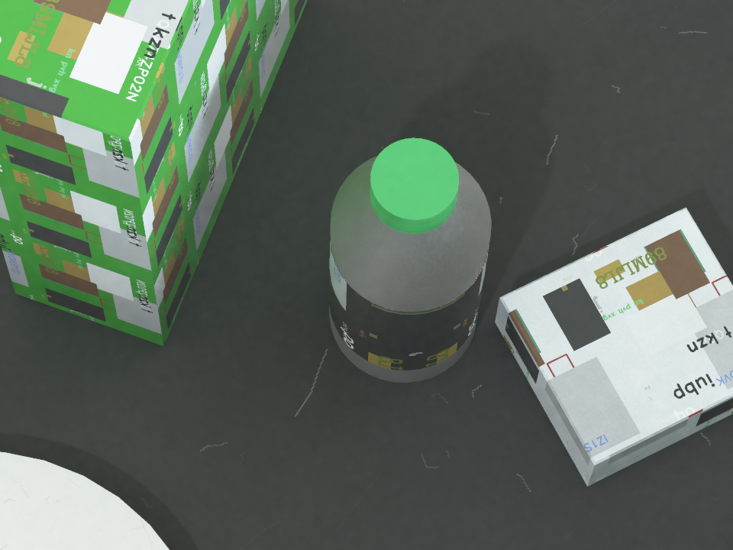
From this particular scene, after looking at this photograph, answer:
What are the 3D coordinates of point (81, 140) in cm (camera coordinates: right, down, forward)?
(-9.1, -4.3, 86.9)

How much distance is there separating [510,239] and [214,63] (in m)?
0.167

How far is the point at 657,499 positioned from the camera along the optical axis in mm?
1022

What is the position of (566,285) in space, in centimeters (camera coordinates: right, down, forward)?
(7.5, 0.4, 102.0)

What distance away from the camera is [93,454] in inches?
40.34

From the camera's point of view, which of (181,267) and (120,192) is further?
(181,267)

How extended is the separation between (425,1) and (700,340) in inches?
7.30

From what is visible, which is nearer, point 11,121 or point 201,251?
point 11,121

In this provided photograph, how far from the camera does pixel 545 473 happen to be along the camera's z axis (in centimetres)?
102.5

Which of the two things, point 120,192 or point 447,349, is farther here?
point 447,349

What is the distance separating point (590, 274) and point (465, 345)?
0.055 meters

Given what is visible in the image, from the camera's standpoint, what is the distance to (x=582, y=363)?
101.0cm

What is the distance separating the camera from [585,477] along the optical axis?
3.343 ft

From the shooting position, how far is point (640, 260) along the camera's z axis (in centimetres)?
102.4

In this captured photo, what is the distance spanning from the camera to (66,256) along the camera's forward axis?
98.2 cm

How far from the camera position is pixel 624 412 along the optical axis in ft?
3.291

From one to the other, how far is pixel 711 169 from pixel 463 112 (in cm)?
10.0
